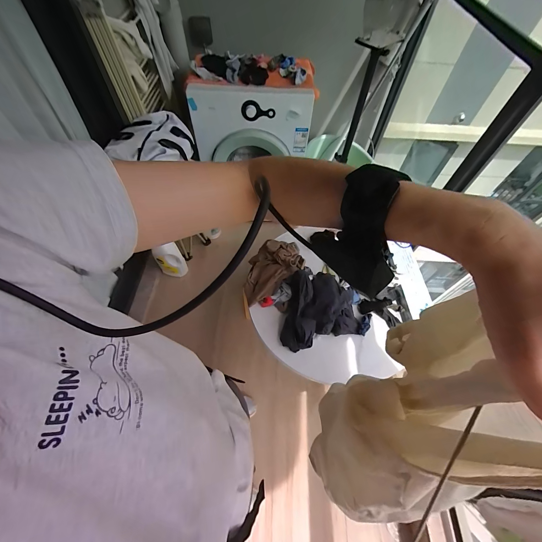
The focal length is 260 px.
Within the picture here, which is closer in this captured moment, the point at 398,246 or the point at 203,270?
the point at 398,246

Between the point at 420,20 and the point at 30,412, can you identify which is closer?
the point at 30,412

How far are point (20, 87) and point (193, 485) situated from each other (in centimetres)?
145.1

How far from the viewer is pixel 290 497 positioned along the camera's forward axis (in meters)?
1.105

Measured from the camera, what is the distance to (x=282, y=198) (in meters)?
0.251

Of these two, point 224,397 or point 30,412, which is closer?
point 30,412

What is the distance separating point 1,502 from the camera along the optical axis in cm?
11.7

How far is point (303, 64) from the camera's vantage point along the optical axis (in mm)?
1279

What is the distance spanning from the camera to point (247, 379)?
158.7 centimetres

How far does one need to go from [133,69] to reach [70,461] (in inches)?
57.87

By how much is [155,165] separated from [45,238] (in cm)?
10.1

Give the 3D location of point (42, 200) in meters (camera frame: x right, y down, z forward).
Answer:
(-0.135, -0.042, 0.153)

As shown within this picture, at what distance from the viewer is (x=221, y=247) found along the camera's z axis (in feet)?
5.508

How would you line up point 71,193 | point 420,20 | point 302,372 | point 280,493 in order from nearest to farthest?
point 71,193, point 302,372, point 280,493, point 420,20

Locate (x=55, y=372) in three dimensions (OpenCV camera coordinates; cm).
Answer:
(-11.8, 5.5, 14.2)

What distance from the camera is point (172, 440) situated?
0.193 m

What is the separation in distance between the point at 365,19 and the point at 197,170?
4.146ft

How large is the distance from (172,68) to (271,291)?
1464mm

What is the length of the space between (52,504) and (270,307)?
1010 mm

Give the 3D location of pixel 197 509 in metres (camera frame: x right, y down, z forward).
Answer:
(-0.057, 0.184, 0.200)

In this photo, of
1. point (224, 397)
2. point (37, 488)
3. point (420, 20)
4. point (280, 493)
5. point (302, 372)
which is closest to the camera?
point (37, 488)

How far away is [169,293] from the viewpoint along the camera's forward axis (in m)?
1.720

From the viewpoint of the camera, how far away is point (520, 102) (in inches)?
30.29
